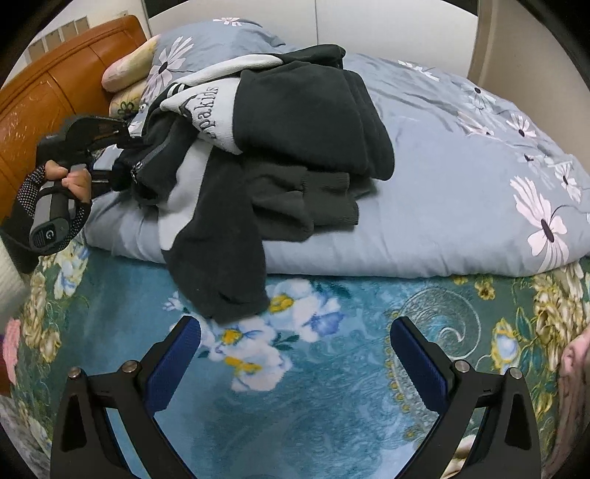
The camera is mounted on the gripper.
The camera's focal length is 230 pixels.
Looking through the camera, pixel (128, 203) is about 29.7 cm away.
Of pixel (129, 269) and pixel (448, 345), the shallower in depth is pixel (448, 345).
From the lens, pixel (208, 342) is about 24.4 cm away.
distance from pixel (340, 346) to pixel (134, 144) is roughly 38.1 cm
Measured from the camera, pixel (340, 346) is 22.8 cm away.
